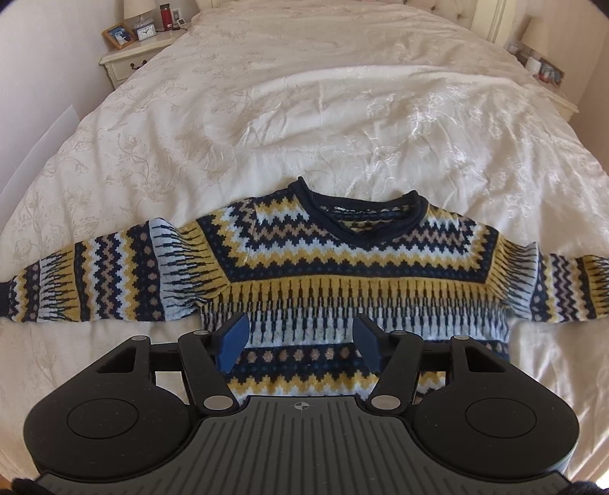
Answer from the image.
Tell me the distance from the viewpoint to the bedside table @ (x=129, y=57).
=> 1.091 meters
whether the bed @ (x=343, y=114) is farther from the viewer than the navy V-neck collar @ (x=358, y=213)
=> yes
Where along the depth axis is the point at (x=417, y=156), counting from the camera?
=> 0.471 meters
Looking at this photo, is the point at (x=88, y=117) or the point at (x=164, y=239) farther from where the picture was taken?
=> the point at (x=88, y=117)
